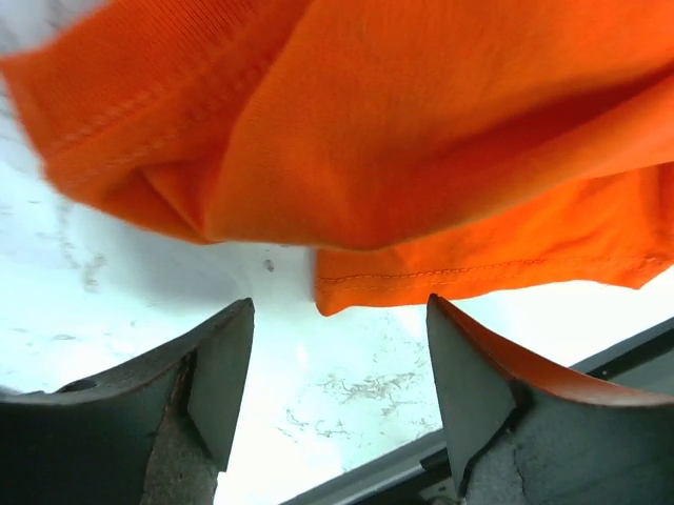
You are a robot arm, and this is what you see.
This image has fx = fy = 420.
Relative to my gripper, is the cloth seen at (459, 147) on the left or the right?
Right

